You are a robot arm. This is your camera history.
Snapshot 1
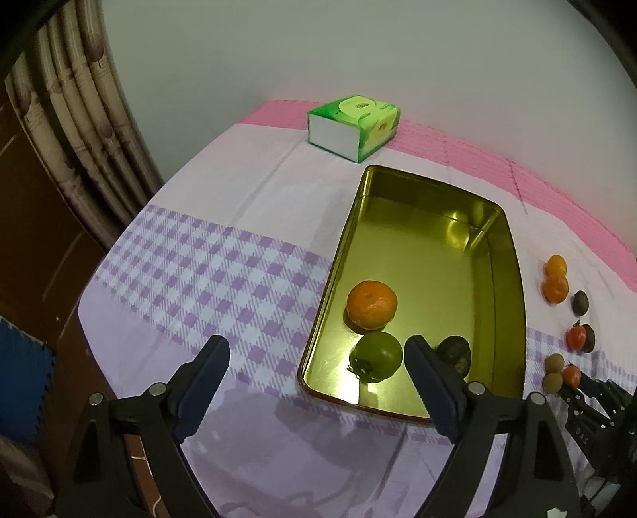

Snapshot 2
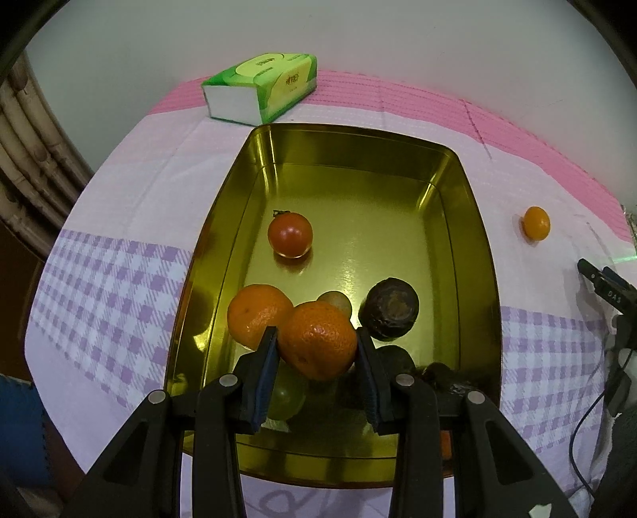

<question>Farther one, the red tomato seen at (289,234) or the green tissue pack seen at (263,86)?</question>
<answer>green tissue pack</answer>
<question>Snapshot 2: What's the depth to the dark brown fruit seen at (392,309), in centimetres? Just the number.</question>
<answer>13.9</answer>
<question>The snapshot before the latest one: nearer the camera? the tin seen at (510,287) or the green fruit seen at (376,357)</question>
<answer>green fruit</answer>
